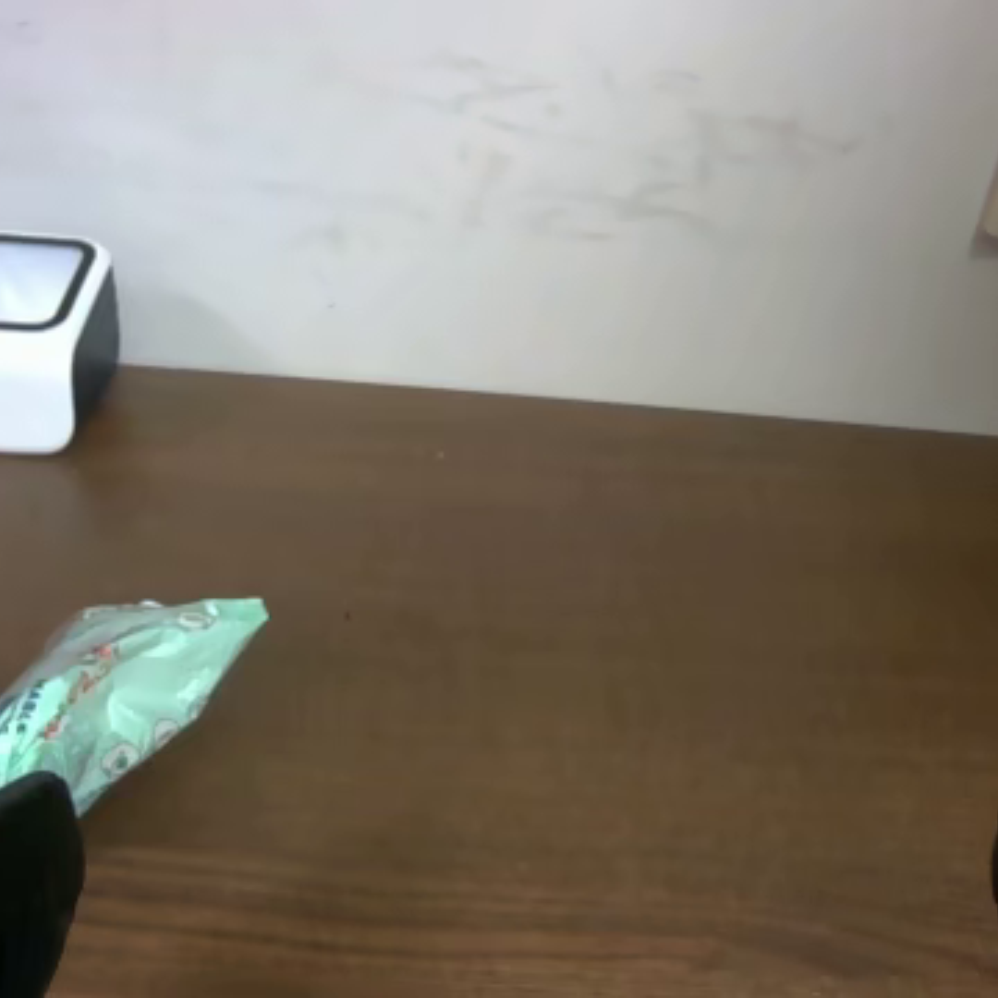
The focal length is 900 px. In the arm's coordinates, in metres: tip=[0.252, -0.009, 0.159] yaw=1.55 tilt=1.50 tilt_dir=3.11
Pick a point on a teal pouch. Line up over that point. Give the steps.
Teal pouch: at (65, 724)
Spot straight below the gripper: below the image
Error right in the image ≈ -0.128 m
Error up in the image ≈ 0.134 m
Image right, in the arm's axes = (cos(yaw), sin(yaw)) = (cos(1.55), sin(1.55)) = (0.021, 1.000)
Image up, in the arm's axes = (-sin(yaw), cos(yaw)) = (-1.000, 0.021)
Move = error right × image right + error up × image up = -0.128 × (0.021, 1.000) + 0.134 × (-1.000, 0.021) = (-0.137, -0.125) m
Goal = tip + move = (0.252, -0.009) + (-0.137, -0.125) = (0.115, -0.134) m
Distance to move = √((-0.137)² + (-0.125)²) = 0.185 m
Lined up already (within 0.02 m)? 0.185 ≥ 0.02, so no
